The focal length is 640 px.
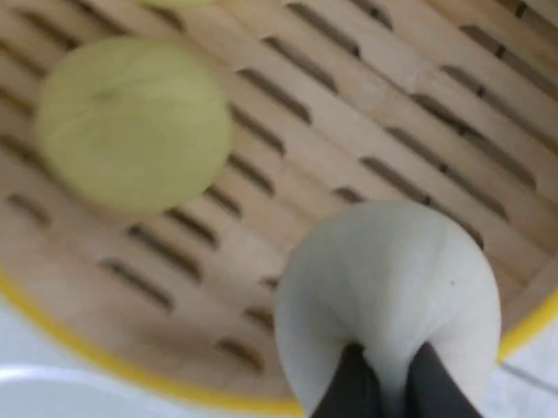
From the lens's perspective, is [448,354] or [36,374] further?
[36,374]

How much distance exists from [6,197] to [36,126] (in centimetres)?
2.9

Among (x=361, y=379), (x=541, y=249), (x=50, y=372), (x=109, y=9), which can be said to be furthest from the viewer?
(x=50, y=372)

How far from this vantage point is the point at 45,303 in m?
0.216

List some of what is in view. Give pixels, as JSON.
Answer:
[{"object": "beige-grey round bun", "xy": [389, 294]}]

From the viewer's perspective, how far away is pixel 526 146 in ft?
0.681

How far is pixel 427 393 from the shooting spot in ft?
0.300

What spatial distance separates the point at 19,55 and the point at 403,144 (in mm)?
132

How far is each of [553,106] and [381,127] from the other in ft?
0.191

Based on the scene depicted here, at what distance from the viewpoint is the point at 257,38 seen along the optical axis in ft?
0.731

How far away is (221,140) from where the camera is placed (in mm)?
218

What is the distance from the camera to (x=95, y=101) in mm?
211

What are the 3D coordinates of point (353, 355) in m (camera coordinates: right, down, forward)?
(0.013, 0.025, 0.107)

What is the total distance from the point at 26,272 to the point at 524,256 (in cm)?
16.4

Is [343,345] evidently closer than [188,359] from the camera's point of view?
Yes

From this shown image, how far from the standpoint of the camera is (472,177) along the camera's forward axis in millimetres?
212

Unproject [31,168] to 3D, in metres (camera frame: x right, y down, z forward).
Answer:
(-0.083, -0.013, 0.229)

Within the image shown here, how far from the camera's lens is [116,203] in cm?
21.6
